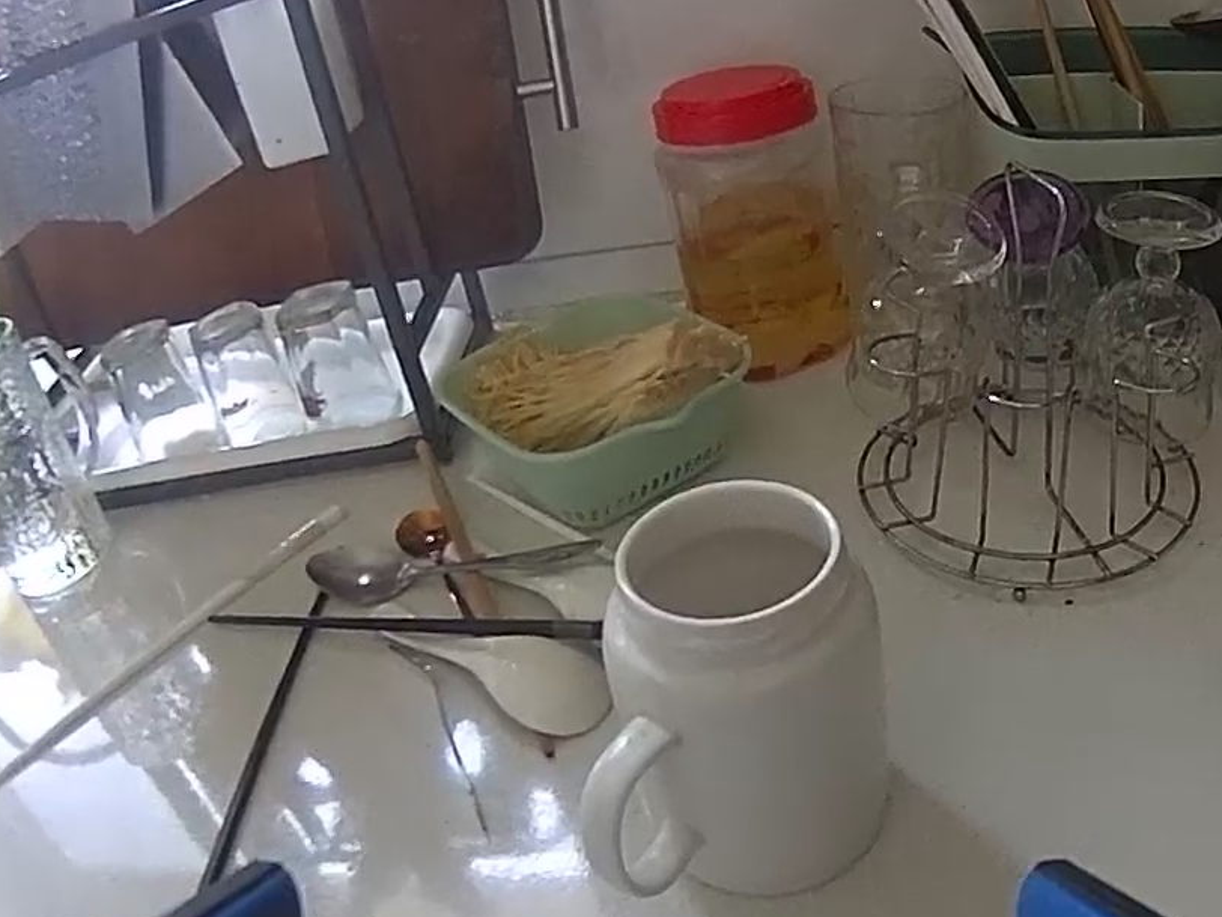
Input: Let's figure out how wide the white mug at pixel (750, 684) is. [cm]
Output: 9.0cm
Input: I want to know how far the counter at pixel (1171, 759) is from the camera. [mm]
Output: 402mm
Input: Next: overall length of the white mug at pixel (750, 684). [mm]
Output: 144mm
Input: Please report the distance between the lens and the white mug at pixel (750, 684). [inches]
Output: 12.8in
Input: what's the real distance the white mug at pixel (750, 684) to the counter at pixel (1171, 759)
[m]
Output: 0.194m
